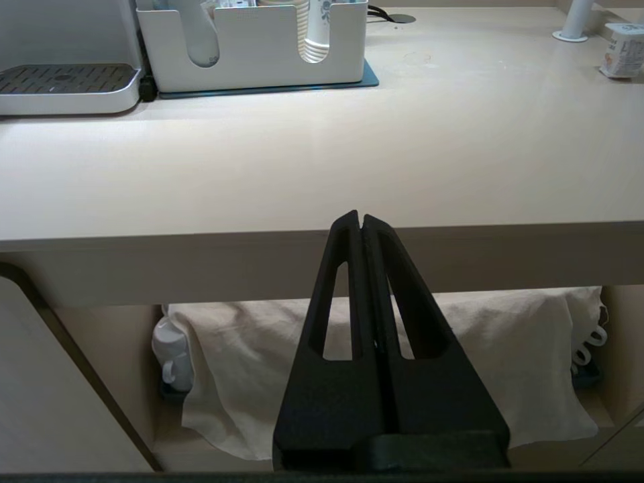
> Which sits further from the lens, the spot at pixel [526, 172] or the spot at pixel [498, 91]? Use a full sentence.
As for the spot at pixel [498, 91] and the spot at pixel [526, 172], the farther away is the spot at pixel [498, 91].
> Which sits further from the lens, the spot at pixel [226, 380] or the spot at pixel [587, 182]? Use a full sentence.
As for the spot at pixel [587, 182] and the spot at pixel [226, 380], the farther away is the spot at pixel [226, 380].
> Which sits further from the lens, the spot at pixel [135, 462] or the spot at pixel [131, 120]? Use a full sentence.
As for the spot at pixel [131, 120] and the spot at pixel [135, 462], the farther away is the spot at pixel [135, 462].
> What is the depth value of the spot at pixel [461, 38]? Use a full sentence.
Seen from the camera, the spot at pixel [461, 38] lies at a depth of 29.6 in.
